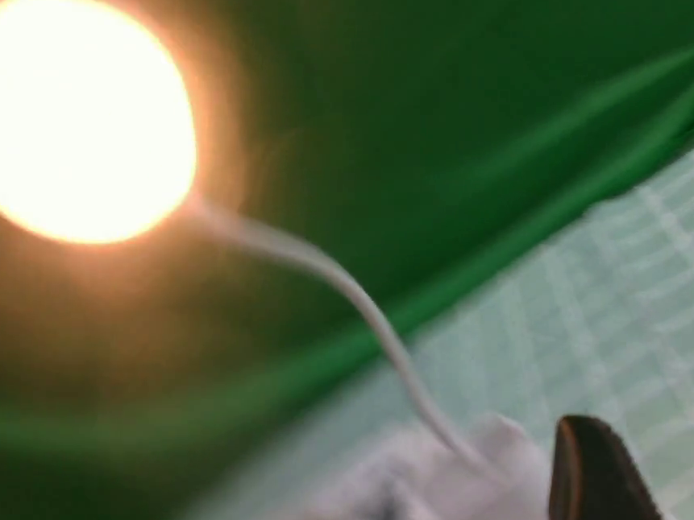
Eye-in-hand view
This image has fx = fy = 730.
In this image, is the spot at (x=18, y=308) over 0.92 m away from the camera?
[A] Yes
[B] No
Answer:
B
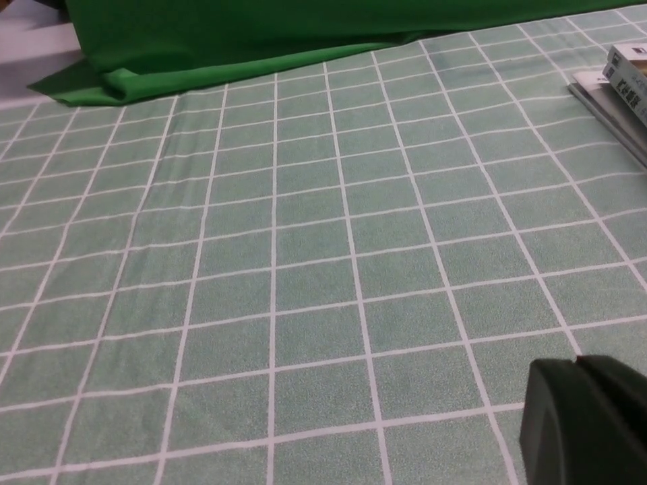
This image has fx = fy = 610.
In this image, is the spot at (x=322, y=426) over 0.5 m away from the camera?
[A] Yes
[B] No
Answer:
B
